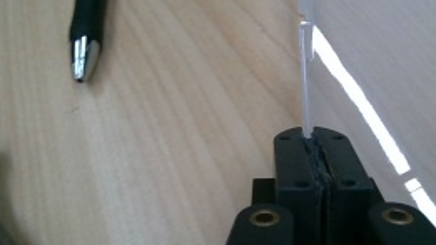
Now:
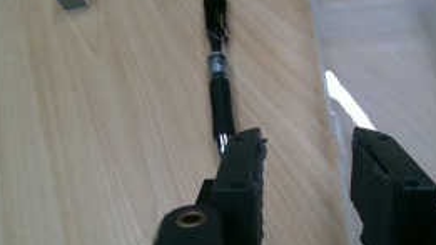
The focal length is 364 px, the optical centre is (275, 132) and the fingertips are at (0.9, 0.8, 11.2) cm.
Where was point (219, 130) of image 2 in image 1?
[79, 29]
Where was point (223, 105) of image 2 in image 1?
out of view
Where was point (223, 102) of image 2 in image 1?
out of view
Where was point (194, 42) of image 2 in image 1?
out of view
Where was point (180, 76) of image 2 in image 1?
out of view
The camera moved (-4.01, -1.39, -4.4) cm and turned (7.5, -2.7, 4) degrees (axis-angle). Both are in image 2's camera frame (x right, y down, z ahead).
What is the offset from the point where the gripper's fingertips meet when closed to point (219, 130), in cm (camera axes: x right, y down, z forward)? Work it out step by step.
In image 1: (79, 29)
Lens distortion: small
Corrected for the turn = (79, 29) rotated by (-7.5, 2.7, -4) degrees = (100, 93)
Parallax in x = 100 - 219 = -119 px
Pixels from centre = 100 - 275 = -175 px
Depth = (focal length × move right - pixels from centre × move ahead) / parallax = (364 × (-4.01) - (-175) × (-4.4)) / (-119) = (-1459.64 - 770) / (-119) = -2229.64 / (-119) = 18.7 cm
Right of the camera = (x - centre x) × depth / focal length = (219 - 275) × 18.7 / 364 = -2.9 cm
Down from the camera = (y - centre y) × depth / focal length = (130 - 132) × 18.7 / 364 = -0.1 cm
From the fingertips = (right, down, depth) - fingertips = (-2.9, -0.1, 18.7) - (0.9, 0.8, 11.2) = (-3.8, -0.9, 7.5) cm
Between the fingers? no
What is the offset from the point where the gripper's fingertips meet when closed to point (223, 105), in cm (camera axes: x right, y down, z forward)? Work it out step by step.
In image 1: out of view, so can't triangulate
Depth by eye ≈ 19.2 cm
Right of the camera = (x - centre x) × depth / focal length = (223 - 275) × 19.2 / 364 = -2.7 cm
Down from the camera = (y - centre y) × depth / focal length = (105 - 132) × 19.2 / 364 = -1.4 cm
From the fingertips = (right, down, depth) - fingertips = (-2.7, -1.4, 19.2) - (0.9, 0.8, 11.2) = (-3.6, -2.2, 8.0) cm
Between the fingers? no
